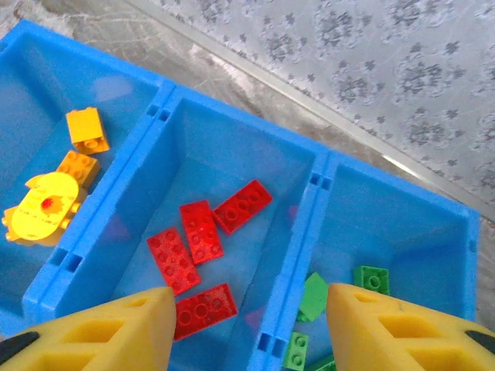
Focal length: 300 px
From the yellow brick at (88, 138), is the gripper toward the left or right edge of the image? right
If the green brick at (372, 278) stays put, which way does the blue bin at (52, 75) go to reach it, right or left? right
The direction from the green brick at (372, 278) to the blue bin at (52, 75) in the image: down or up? up
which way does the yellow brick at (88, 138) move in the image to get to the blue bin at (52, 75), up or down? up
